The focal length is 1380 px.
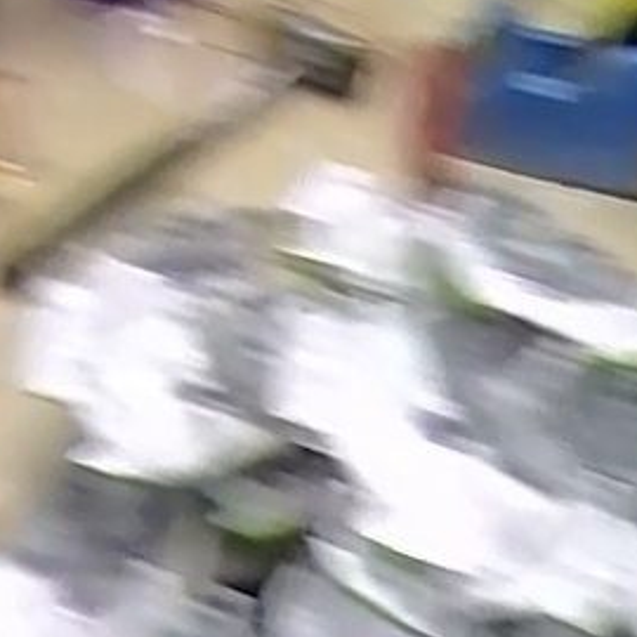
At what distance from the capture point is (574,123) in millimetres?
753

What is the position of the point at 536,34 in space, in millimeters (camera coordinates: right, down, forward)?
(124, -161, 775)

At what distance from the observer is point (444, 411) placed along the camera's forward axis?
19.40 inches

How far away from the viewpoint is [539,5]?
77.4 centimetres

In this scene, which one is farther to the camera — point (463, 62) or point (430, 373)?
point (463, 62)

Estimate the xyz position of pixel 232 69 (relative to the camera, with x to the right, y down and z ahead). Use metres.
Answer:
(-0.050, -0.145, 0.801)

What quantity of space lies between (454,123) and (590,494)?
0.351 metres

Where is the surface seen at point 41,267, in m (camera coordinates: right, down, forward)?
(-0.130, -0.024, 0.651)

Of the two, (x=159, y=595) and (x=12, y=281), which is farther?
(x=12, y=281)

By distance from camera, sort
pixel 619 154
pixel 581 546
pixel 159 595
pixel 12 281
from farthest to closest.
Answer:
pixel 619 154
pixel 12 281
pixel 159 595
pixel 581 546

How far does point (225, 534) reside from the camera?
53.7 cm

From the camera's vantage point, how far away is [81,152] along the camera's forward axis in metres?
0.743

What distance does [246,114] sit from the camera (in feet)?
2.553

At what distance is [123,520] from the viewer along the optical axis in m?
0.550

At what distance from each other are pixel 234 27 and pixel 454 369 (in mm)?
388

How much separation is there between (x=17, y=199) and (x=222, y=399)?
8.74 inches

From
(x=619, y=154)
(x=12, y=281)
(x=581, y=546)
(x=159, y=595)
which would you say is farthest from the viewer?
(x=619, y=154)

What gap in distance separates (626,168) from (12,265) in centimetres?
33.2

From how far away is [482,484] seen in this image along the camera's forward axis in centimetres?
47.9

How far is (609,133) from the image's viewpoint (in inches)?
29.43

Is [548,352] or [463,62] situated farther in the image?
[463,62]

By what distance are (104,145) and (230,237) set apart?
0.359 feet

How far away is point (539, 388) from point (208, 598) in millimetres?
145
